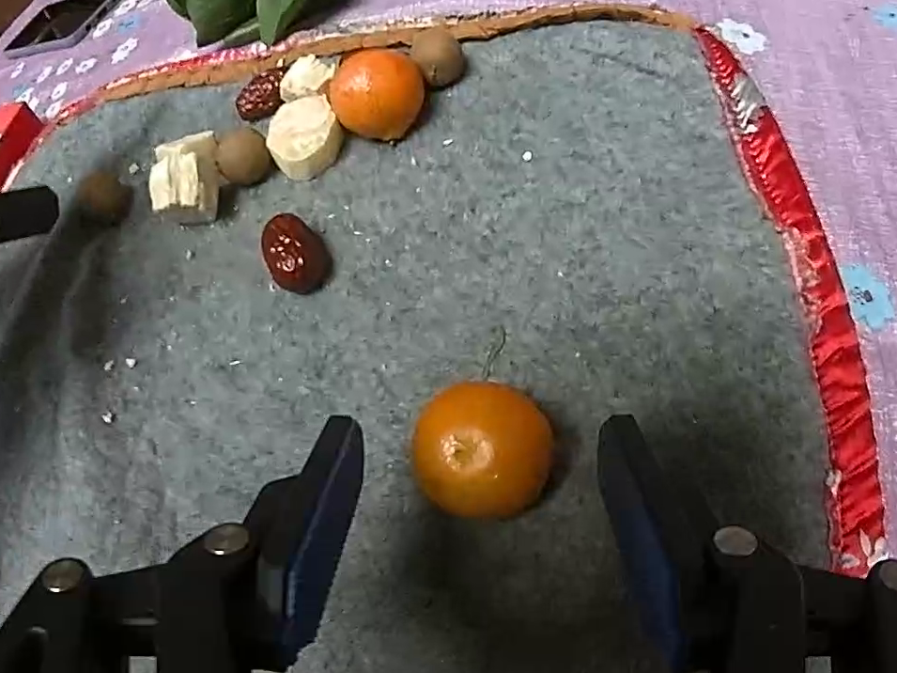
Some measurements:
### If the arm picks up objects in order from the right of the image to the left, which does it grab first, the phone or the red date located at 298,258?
the red date

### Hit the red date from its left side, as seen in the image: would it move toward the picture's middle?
yes

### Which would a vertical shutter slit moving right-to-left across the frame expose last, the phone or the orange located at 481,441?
the phone

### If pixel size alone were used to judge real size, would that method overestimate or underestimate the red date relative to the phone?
overestimate

